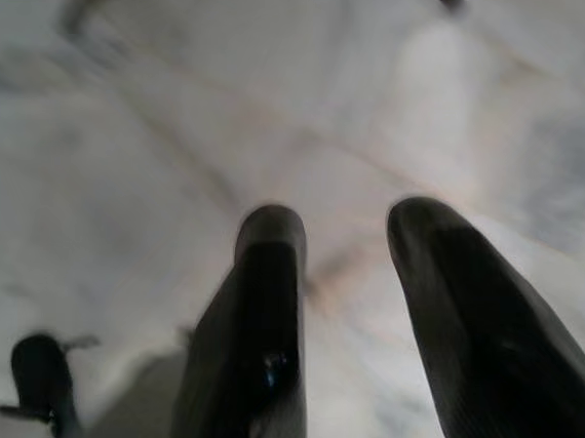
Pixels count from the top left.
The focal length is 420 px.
Query: Compared with the spot at pixel [439, 277], is the spot at pixel [42, 436] farther from the camera? Write 1 for yes and 0 for no.
Result: 1
Query: Compared with the spot at pixel [391, 214], is the spot at pixel [81, 407] farther from the camera? Write 1 for yes and 0 for no.
Result: 1
Query: In this picture, how far from the camera is the spot at pixel [59, 328]? Use a full sentence.
Result: From the lens, the spot at pixel [59, 328] is about 25.2 in away.
Query: what's the real distance the spot at pixel [439, 277] to the spot at pixel [391, 214]
Use a full sentence.
Result: The spot at pixel [439, 277] and the spot at pixel [391, 214] sit about 1.3 in from each other.
Query: From this vantage point, how far off is the spot at pixel [224, 208]? Use a full sentence.
Result: Measured from the camera, the spot at pixel [224, 208] is 25.1 in away.
